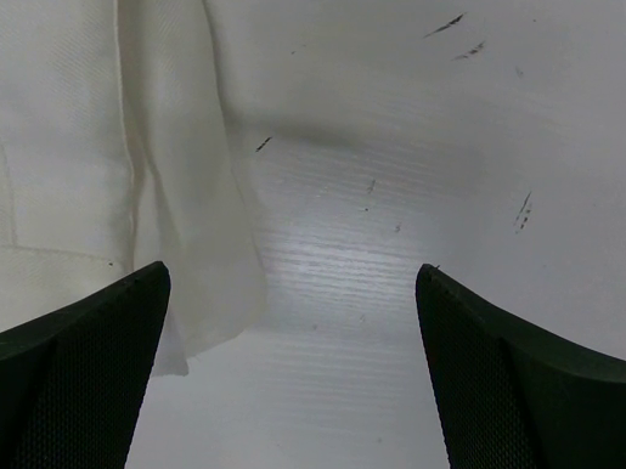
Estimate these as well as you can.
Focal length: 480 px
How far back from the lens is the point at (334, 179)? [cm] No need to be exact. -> 19 cm or so.
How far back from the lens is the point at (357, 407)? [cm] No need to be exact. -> 24 cm or so.
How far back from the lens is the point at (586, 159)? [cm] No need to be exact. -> 20 cm or so.
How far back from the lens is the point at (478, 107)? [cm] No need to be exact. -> 18 cm or so.
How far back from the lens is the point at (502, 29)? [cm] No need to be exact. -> 17 cm or so.
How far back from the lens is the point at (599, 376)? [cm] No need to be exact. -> 7 cm or so.
